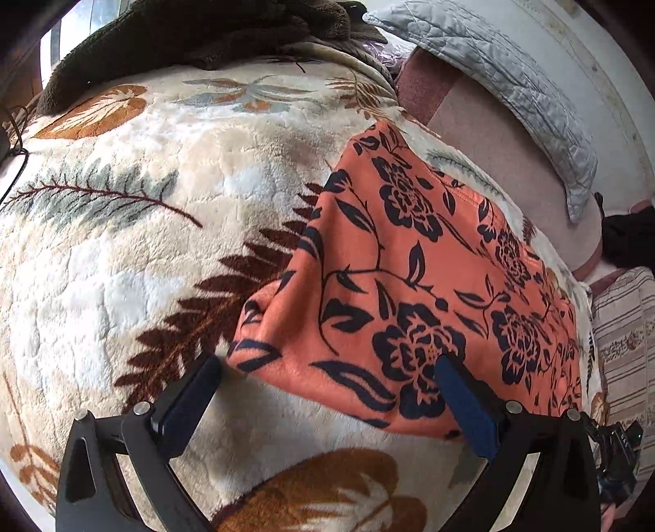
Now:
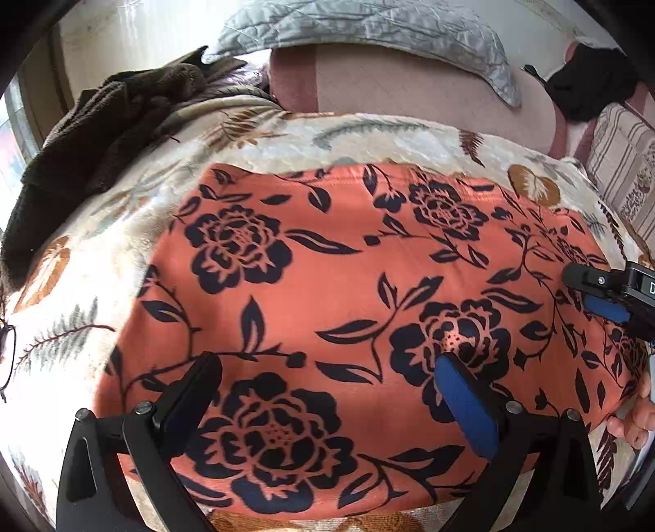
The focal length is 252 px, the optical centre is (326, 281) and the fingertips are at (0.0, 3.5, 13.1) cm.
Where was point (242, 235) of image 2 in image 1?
[412, 196]
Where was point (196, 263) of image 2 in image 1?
[383, 192]
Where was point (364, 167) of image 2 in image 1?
[483, 198]
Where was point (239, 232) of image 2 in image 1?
[409, 192]
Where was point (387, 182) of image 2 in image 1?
[491, 218]
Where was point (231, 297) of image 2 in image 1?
[405, 234]
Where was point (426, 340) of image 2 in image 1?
[508, 324]
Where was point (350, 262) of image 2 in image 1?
[471, 256]
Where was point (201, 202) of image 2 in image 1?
[379, 145]
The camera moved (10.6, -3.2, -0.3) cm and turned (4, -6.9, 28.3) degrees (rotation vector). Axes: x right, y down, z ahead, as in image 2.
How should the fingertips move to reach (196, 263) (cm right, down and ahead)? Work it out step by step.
In image 1: (383, 192)
Lens distortion: too large to triangulate
Depth by eye ≈ 14.4 cm
Right of the camera ≈ -8.2 cm
Down from the camera ≈ -1.2 cm
Offset = (right, down, depth) − fingertips = (-8.2, -1.2, 14.4) − (0.0, 3.5, 13.1) = (-8.2, -4.7, 1.3) cm
Between the fingers? no
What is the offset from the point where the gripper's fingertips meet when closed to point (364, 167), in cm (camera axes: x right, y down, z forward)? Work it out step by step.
In image 1: (483, 198)
Lens distortion: too large to triangulate
Depth by eye ≈ 20.2 cm
Right of the camera ≈ 3.3 cm
Down from the camera ≈ -10.0 cm
Offset = (right, down, depth) − fingertips = (3.3, -10.0, 20.2) − (0.0, 3.5, 13.1) = (3.3, -13.5, 7.1) cm
Between the fingers? no
